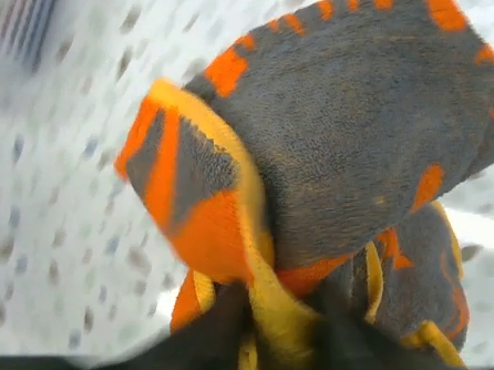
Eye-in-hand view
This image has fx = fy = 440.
The dark grey towel @ <364, 127> — how far ahead of the fingertips along the approach axis?
A: 0.021 m
B: 0.010 m
-> B
How far is the dark grey towel @ <364, 127> laterally from where the fingertips are?
A: 0.022 m left
B: 0.022 m right
-> B
